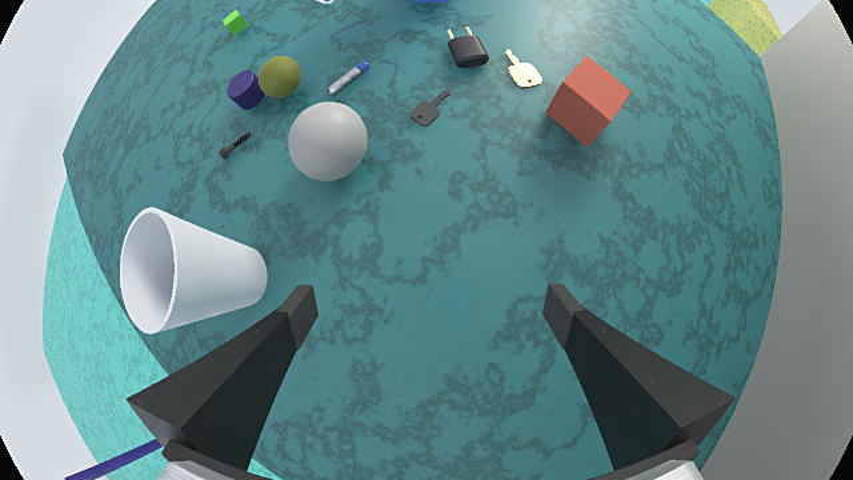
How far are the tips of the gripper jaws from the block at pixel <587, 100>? 18 cm from the fingertips.
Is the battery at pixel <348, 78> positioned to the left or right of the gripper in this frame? I'd say left.
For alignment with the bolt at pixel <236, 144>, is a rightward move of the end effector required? No.
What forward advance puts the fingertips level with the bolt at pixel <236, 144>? I'd say 14 cm.
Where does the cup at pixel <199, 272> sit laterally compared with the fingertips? That's 13 cm left.
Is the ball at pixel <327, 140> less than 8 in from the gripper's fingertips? Yes.
